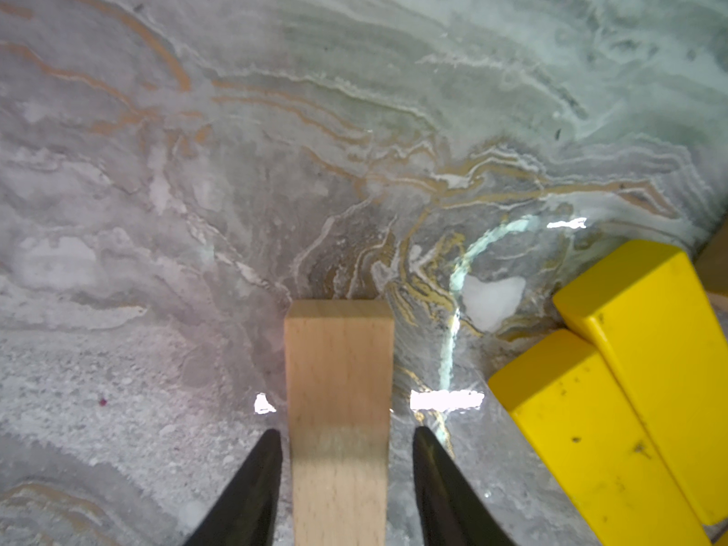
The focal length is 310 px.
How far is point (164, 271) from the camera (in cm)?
9.0
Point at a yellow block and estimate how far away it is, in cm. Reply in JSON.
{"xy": [556, 387], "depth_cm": 8.7}
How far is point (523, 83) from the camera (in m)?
0.082
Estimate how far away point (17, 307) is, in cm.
9.1
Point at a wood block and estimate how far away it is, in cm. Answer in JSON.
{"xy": [337, 332], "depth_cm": 8.0}
